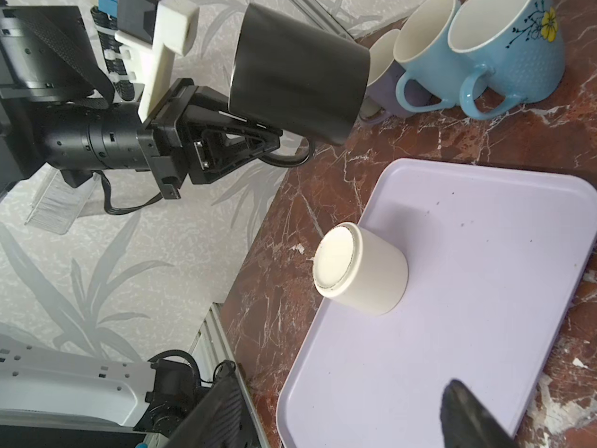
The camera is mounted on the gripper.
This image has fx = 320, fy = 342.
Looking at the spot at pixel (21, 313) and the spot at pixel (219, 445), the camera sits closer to the spot at pixel (219, 445).
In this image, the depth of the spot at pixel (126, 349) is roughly 80.9 cm.
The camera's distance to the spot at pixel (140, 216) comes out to 75.4 cm.
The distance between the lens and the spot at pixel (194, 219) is 79.9 cm.
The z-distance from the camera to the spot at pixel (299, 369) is 46.0 cm.
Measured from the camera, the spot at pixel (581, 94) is 26.6 cm away.
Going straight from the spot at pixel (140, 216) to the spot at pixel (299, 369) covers 50.2 cm.
